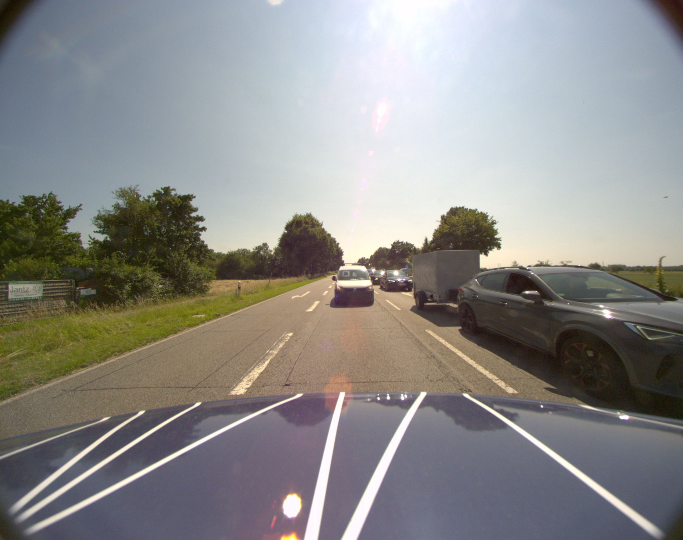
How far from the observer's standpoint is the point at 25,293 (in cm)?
1082

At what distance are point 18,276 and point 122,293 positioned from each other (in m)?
6.89

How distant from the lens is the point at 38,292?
11.3 m

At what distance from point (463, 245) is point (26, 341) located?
140 ft

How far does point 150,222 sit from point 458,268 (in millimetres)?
23381

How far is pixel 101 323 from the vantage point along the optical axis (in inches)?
294

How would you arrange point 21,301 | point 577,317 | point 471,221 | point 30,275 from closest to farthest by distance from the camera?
point 577,317 < point 21,301 < point 30,275 < point 471,221

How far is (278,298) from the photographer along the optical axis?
14.4 meters

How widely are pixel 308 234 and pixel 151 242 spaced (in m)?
27.5

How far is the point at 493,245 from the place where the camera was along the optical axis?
3569 cm

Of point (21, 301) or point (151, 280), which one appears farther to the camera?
point (151, 280)

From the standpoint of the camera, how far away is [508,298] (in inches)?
179

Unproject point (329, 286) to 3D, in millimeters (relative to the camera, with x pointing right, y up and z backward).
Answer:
(-1313, -1363, -23533)

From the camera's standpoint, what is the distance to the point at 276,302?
12979mm

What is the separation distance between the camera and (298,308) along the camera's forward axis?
1085 centimetres

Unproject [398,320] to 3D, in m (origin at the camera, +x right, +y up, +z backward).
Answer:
(1.78, -1.53, -7.64)

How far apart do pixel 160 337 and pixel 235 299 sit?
6.09m

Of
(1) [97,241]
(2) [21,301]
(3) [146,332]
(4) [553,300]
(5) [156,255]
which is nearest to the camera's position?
(4) [553,300]

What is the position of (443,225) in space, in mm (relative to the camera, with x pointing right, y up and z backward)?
(15711, 7257, -37263)

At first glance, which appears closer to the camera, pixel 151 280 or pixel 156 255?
pixel 151 280

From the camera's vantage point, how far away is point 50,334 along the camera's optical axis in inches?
229

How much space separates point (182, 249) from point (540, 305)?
92.0ft

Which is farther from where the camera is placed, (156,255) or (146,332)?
(156,255)
